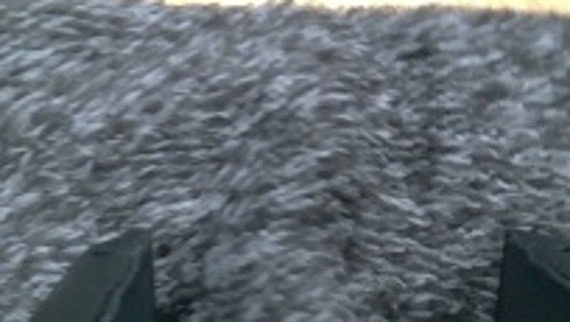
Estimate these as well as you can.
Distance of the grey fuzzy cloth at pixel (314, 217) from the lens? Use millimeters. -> 105 mm
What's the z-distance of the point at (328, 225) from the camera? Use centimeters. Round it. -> 10 cm
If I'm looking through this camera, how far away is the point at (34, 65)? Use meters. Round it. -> 0.13 m
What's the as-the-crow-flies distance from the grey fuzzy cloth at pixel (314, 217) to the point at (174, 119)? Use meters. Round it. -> 0.04 m
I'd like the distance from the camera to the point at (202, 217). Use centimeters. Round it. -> 10 cm
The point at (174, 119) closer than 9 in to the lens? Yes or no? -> Yes
